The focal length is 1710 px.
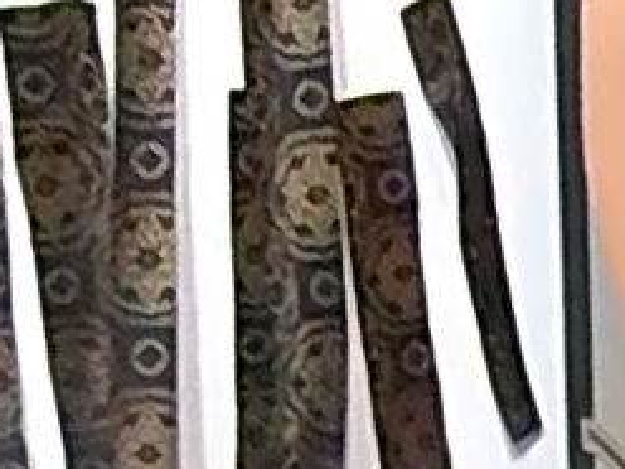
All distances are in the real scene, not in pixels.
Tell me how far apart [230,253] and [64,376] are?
4.19 inches

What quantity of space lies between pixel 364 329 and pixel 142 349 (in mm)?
134

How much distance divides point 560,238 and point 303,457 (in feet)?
0.63

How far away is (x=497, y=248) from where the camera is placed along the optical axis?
943 millimetres

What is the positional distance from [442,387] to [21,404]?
0.24 metres

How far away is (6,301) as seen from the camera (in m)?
0.81

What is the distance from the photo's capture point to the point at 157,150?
835mm

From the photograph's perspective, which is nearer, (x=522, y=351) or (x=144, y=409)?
(x=144, y=409)

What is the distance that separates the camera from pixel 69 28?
0.82 m

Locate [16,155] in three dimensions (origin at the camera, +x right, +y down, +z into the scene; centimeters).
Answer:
(-13.9, -3.7, 80.7)

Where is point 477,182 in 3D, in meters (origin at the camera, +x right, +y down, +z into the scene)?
(0.090, -0.028, 0.936)

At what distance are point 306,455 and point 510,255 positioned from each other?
0.16 metres

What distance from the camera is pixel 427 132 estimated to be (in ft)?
3.01

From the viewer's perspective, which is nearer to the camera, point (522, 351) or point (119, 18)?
point (119, 18)

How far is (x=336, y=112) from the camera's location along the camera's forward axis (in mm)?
882

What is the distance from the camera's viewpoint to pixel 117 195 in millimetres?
829

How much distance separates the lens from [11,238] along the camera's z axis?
0.81 metres

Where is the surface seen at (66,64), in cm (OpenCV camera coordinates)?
(-11.6, -8.0, 81.5)

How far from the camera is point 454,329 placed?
0.94m

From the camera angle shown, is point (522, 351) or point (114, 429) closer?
point (114, 429)

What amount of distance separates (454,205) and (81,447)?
0.800ft
